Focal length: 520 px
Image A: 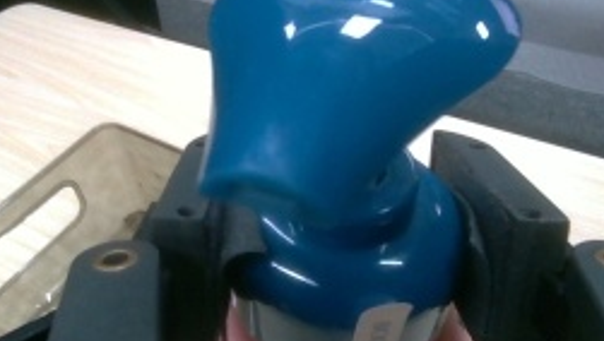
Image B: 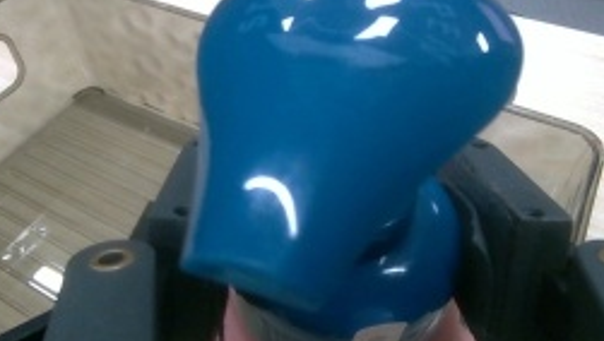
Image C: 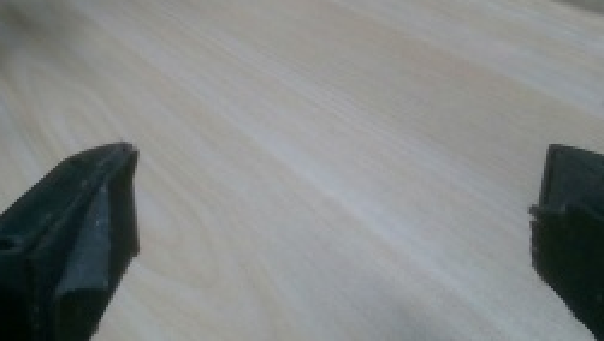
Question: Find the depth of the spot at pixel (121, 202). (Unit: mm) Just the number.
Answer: 88

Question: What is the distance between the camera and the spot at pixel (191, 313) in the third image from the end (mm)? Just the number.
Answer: 75

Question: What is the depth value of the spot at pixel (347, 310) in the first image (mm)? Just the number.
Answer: 73

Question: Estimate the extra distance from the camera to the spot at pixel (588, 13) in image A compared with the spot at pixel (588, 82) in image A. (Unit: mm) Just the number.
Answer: 278

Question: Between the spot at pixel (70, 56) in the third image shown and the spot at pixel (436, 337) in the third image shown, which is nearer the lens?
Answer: spot at pixel (436, 337) in the third image shown

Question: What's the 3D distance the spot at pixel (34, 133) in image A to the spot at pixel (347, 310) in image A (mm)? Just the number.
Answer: 413

